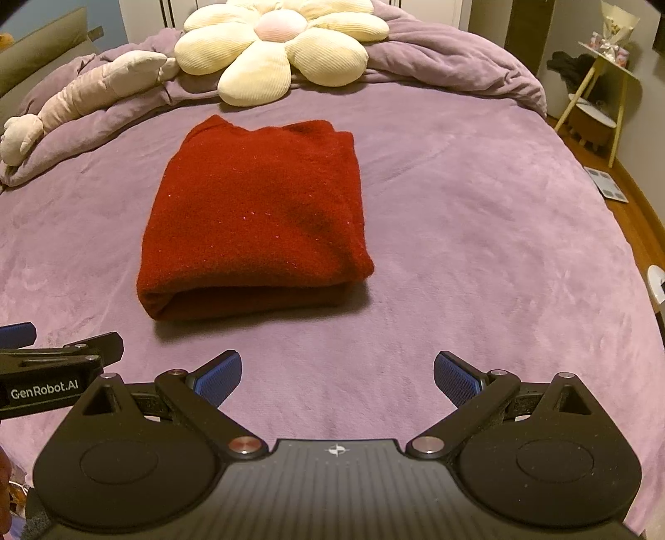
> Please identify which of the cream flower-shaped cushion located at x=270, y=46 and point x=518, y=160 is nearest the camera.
Point x=518, y=160
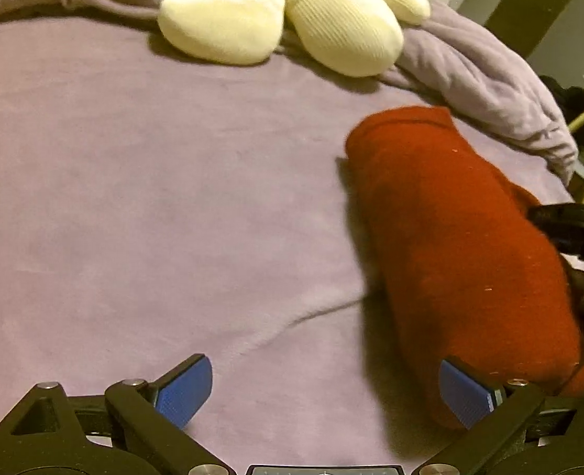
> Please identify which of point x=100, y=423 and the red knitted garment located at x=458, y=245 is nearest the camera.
Point x=100, y=423
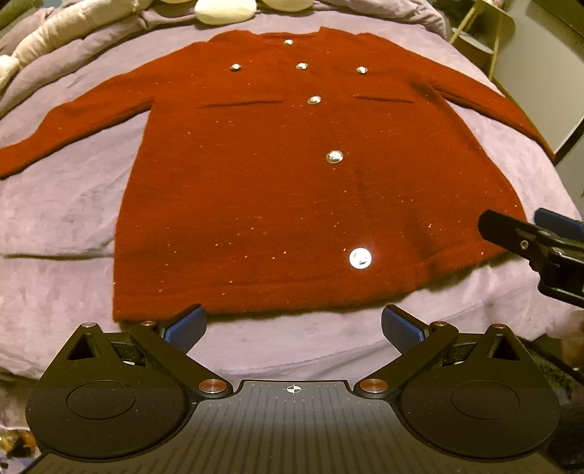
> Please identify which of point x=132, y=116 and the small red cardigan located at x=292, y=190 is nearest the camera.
The small red cardigan located at x=292, y=190
